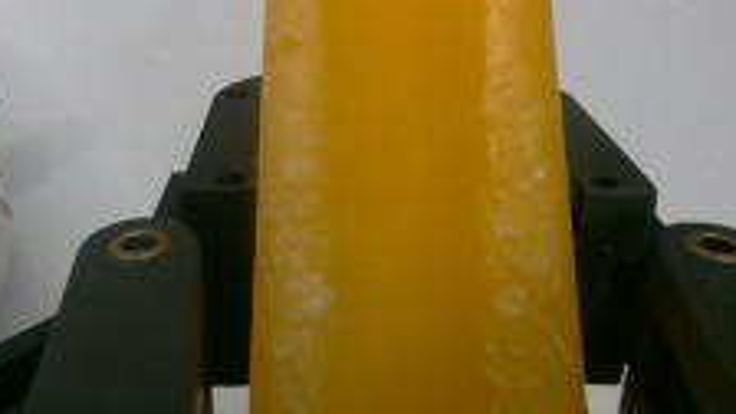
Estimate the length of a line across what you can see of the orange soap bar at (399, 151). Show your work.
True size ≈ 3.3 cm
Opposite edges: (261, 151), (563, 151)
Size in pixels = 563 − 261 = 302 px
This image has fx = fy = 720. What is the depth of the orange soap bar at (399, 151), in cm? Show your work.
Distance = focal length × true size / size in pixels = 720 × 3.3 / 302 = 7.9 cm
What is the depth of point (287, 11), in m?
0.081
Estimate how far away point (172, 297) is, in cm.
6.9
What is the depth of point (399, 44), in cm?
7.8
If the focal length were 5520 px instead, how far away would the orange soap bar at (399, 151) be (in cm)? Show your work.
Distance = focal length × true size / size in pixels = 5520 × 3.3 / 302 = 60.3 cm
